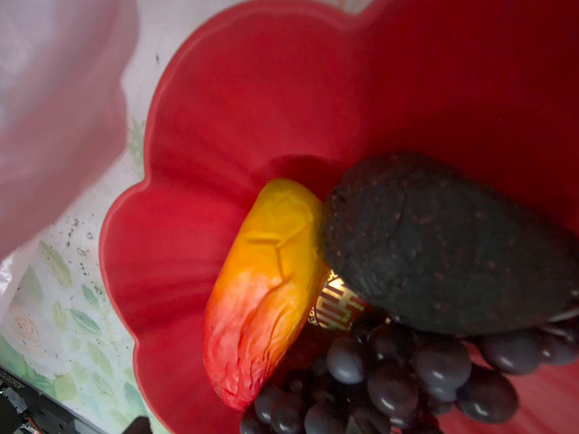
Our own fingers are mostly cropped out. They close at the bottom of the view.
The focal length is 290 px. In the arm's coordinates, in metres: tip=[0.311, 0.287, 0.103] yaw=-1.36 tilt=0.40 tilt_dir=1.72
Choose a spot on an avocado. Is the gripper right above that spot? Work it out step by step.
Avocado: pixel (441, 247)
Going straight down, the gripper lands at: (290, 342)
Error right in the picture ≈ 0.044 m
Error up in the picture ≈ 0.055 m
Picture right, in the arm's axes = (cos(yaw), sin(yaw)) = (cos(-1.36), sin(-1.36)) = (0.209, -0.978)
Picture up, in the arm's axes = (-sin(yaw), cos(yaw)) = (0.978, 0.209)
Move = error right · picture right + error up · picture up = 0.044 · (0.209, -0.978) + 0.055 · (0.978, 0.209) = (0.063, -0.032) m
Target = tip + move = (0.311, 0.287) + (0.063, -0.032) = (0.374, 0.255) m
Distance to move = √(0.063² + (-0.032)²) = 0.071 m
Lined up (within 0.02 m)? 0.071 ≥ 0.02, so no
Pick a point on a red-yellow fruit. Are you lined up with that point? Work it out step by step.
Red-yellow fruit: pixel (265, 296)
Going straight down, the gripper lands at: (290, 342)
Error right in the picture ≈ -0.012 m
Error up in the picture ≈ 0.020 m
Picture right, in the arm's axes = (cos(yaw), sin(yaw)) = (cos(-1.36), sin(-1.36)) = (0.209, -0.978)
Picture up, in the arm's axes = (-sin(yaw), cos(yaw)) = (0.978, 0.209)
Move = error right · picture right + error up · picture up = -0.012 · (0.209, -0.978) + 0.020 · (0.978, 0.209) = (0.017, 0.016) m
Target = tip + move = (0.311, 0.287) + (0.017, 0.016) = (0.328, 0.303) m
Distance to move = √(0.017² + 0.016²) = 0.023 m
Lined up (within 0.02 m)? 0.023 ≥ 0.02, so no
